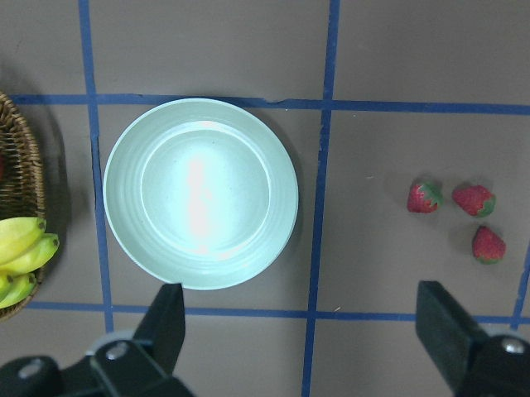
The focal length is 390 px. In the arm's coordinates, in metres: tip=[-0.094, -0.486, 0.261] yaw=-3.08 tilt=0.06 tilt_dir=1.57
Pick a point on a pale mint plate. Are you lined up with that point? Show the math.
Pale mint plate: pixel (201, 188)
Spot straight below the gripper: (289, 174)
Offset right in the image ≈ -0.092 m
Offset up in the image ≈ -0.015 m
Image right, in the arm's axes = (cos(yaw), sin(yaw)) = (cos(-3.08), sin(-3.08)) = (-0.998, -0.062)
Image up, in the arm's axes = (-sin(yaw), cos(yaw)) = (0.062, -0.998)
Move = offset right · image right + offset up · image up = -0.092 · (-0.998, -0.062) + (-0.015) · (0.062, -0.998) = (0.091, 0.021) m
Target = tip + move = (-0.094, -0.486) + (0.091, 0.021) = (-0.003, -0.465) m
Distance to move = √(0.091² + 0.021²) = 0.093 m
Lined up (within 0.02 m)? 0.093 ≥ 0.02, so no
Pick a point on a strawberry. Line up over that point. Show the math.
Strawberry: pixel (475, 198)
Spot straight below the gripper: (289, 174)
Offset right in the image ≈ 0.185 m
Offset up in the image ≈ -0.027 m
Image right, in the arm's axes = (cos(yaw), sin(yaw)) = (cos(-3.08), sin(-3.08)) = (-0.998, -0.062)
Image up, in the arm's axes = (-sin(yaw), cos(yaw)) = (0.062, -0.998)
Move = offset right · image right + offset up · image up = 0.185 · (-0.998, -0.062) + (-0.027) · (0.062, -0.998) = (-0.186, 0.015) m
Target = tip + move = (-0.094, -0.486) + (-0.186, 0.015) = (-0.280, -0.471) m
Distance to move = √((-0.186)² + 0.015²) = 0.187 m
Lined up to begin with (within 0.02 m)? 0.187 ≥ 0.02, so no
